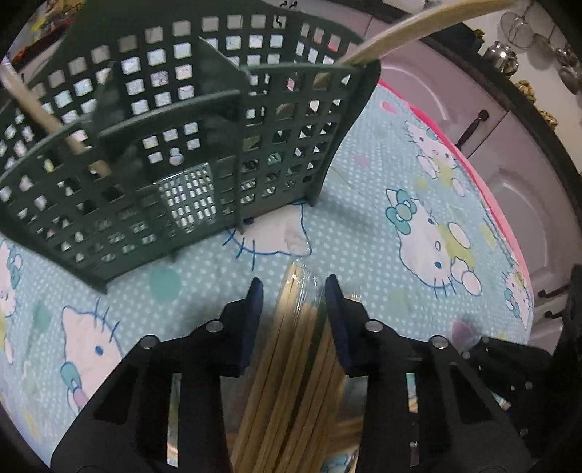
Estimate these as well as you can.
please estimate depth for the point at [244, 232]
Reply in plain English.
The point at [244, 232] is at a depth of 0.145 m.
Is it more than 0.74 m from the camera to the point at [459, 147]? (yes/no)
No.
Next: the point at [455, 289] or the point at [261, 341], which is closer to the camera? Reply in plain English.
The nearer to the camera, of the point at [455, 289] and the point at [261, 341], is the point at [261, 341].
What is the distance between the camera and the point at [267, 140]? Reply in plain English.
Relative to the camera, the point at [267, 140] sits at a depth of 0.092 m.
